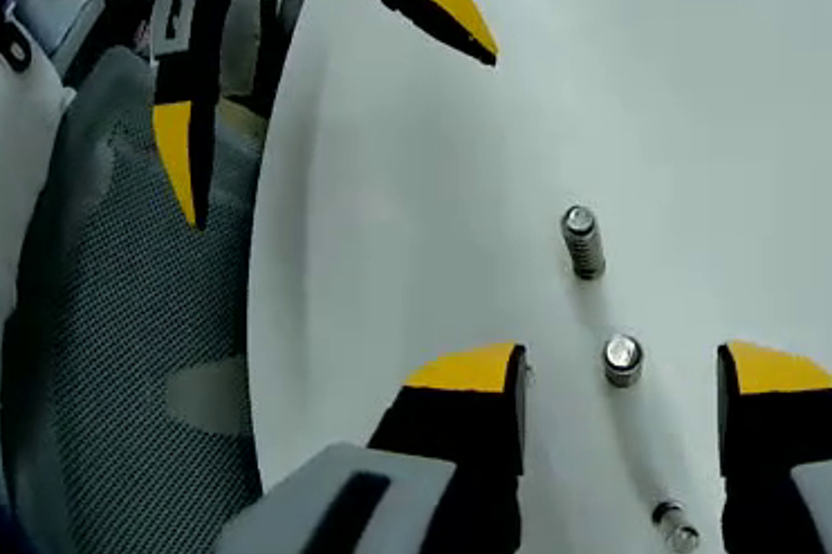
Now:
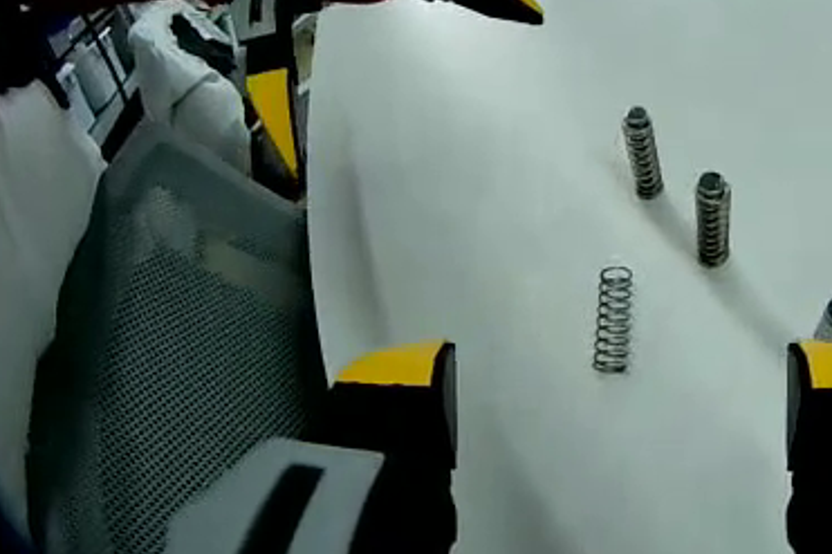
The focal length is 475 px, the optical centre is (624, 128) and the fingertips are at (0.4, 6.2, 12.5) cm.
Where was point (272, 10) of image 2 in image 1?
[190, 17]
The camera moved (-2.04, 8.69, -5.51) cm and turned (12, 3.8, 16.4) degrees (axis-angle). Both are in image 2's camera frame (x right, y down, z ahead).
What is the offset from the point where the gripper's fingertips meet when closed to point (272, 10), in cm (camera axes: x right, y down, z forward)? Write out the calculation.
In image 1: (190, 17)
Lens distortion: too large to triangulate
Depth: about 17.3 cm
Right of the camera: about -16.5 cm
Down from the camera: about -5.6 cm
Offset = (right, down, depth) - fingertips = (-16.5, -5.6, 17.3) - (0.4, 6.2, 12.5) = (-16.9, -11.8, 4.8) cm
Between the fingers? no
